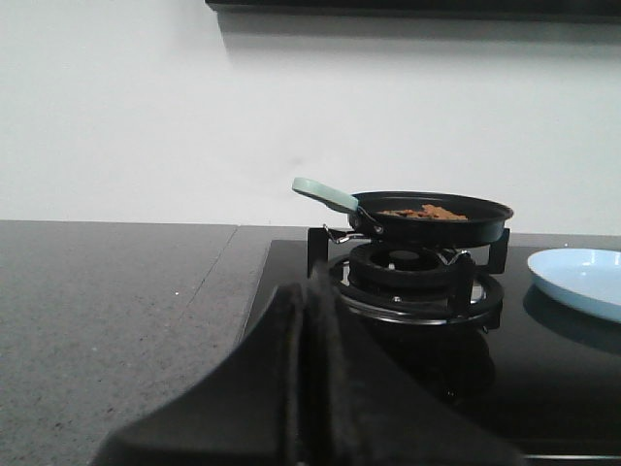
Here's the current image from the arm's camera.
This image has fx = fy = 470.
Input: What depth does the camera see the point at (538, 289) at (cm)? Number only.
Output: 49.5
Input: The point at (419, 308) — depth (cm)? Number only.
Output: 40.5
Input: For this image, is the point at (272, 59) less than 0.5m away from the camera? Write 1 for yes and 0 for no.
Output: 0
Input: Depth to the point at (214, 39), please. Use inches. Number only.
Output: 27.4
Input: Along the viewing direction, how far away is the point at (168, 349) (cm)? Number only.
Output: 36.4
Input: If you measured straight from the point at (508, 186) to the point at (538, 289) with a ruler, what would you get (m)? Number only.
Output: 0.289
